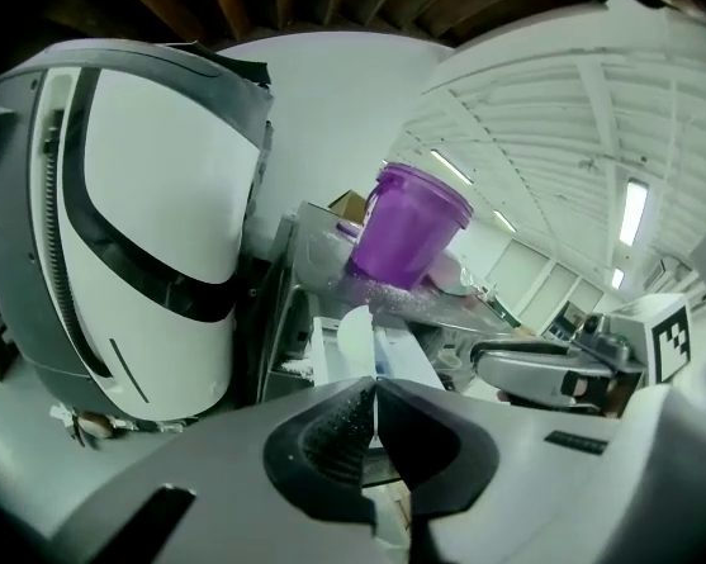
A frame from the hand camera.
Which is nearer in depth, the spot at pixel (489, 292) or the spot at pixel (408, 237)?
spot at pixel (408, 237)
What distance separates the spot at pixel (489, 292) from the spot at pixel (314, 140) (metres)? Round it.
5.6
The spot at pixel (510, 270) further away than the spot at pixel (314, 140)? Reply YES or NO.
YES
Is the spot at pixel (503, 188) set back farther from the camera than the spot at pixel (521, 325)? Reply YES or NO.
NO
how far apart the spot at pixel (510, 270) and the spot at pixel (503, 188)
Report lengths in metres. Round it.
2.7
